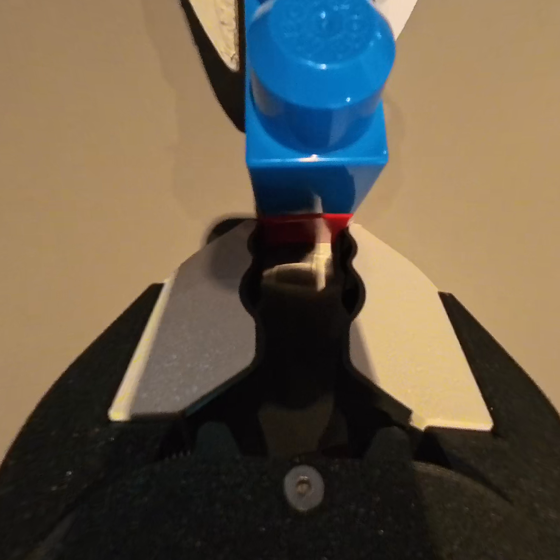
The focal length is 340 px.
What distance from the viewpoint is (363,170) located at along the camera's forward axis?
69 millimetres

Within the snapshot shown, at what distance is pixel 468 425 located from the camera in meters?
0.06

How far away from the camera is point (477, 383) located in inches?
2.64

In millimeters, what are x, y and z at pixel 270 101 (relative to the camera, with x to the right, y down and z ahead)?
(-1, -33, 60)

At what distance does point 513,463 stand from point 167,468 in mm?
54

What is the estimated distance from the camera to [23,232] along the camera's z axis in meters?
0.15

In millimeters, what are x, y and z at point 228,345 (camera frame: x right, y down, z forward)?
(-10, 13, 77)

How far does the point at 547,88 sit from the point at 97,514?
0.723 feet

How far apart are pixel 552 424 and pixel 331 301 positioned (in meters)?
0.09

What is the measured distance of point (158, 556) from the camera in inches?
1.85

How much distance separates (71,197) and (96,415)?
0.401ft

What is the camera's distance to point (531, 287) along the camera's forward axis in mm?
140

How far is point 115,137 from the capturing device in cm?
15.6

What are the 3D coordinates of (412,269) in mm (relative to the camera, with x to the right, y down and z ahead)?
(39, -4, 96)

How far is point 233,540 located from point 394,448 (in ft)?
0.09

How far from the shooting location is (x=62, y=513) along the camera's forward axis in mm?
55

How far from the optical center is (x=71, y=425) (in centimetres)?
6.5
